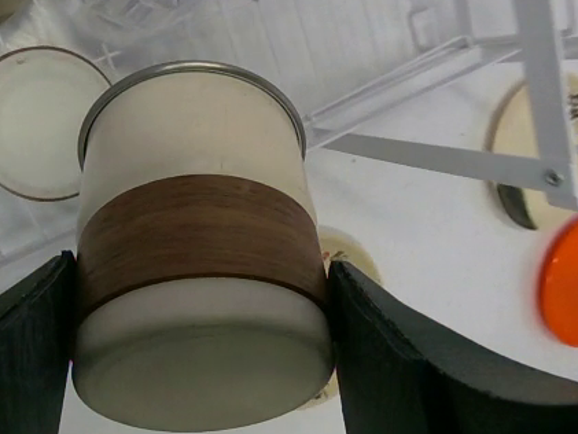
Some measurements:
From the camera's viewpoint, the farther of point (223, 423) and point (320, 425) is point (320, 425).
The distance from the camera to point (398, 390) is 87 mm.
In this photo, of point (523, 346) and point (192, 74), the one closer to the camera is point (192, 74).
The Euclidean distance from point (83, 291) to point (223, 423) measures 51 mm.
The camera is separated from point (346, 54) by 432 mm.
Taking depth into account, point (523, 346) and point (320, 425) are 253 mm apart.
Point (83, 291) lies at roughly 120 mm from the camera.
